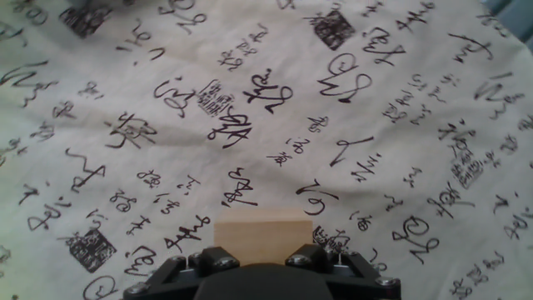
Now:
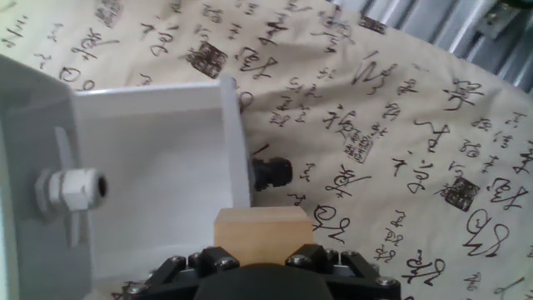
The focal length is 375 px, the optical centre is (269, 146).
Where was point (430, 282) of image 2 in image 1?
[272, 108]
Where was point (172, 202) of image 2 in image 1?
out of view
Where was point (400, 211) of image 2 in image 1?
[265, 25]
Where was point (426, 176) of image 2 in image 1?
out of view
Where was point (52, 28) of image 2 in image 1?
out of view
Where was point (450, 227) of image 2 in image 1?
[312, 59]
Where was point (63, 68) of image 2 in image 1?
out of view
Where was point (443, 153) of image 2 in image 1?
out of view
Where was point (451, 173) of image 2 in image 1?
[332, 5]
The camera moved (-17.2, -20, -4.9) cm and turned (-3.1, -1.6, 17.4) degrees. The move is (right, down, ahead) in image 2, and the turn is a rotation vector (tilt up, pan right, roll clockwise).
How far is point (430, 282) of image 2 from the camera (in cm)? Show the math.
Same point in image 1: (272, 108)
Lens distortion: small
Corrected for the turn = (272, 108) rotated by (3.1, 1.6, -17.4) degrees = (268, 87)
Shift in y = 87 - 282 = -195 px
Pixels from centre = 87 - 146 = -59 px
Depth = (focal length × move down - pixels from centre × move ahead) / shift = (375 × (-20) - (-59) × (-4.9)) / (-195) = (-7500 - 289.1) / (-195) = -7789.1 / (-195) = 39.9 cm
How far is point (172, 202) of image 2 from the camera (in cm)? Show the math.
Same point in image 1: out of view, so can't triangulate
Estimated depth ≈ 39.5 cm
